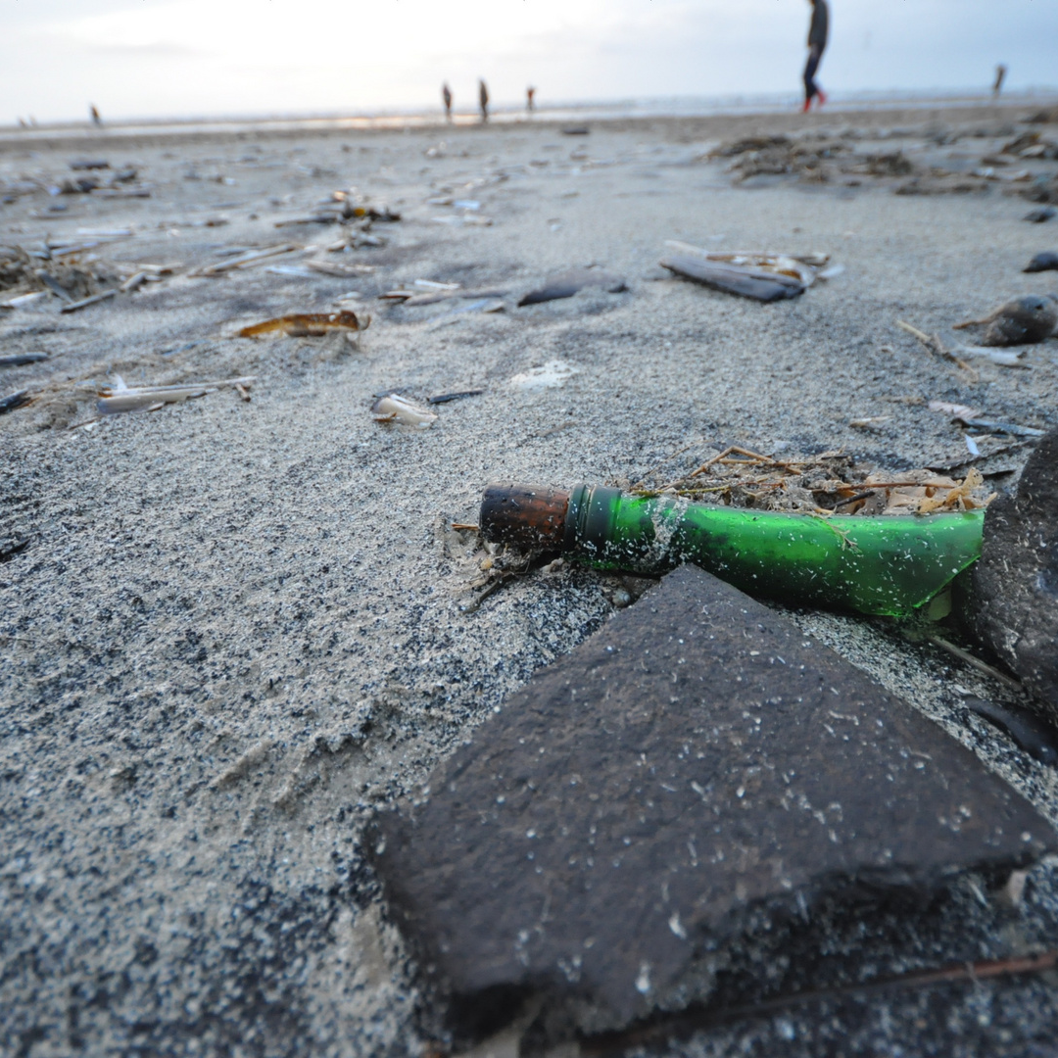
the green glass bottle at (x=743, y=542) vs the flat slate fragment at (x=679, y=805) closest:
The flat slate fragment.
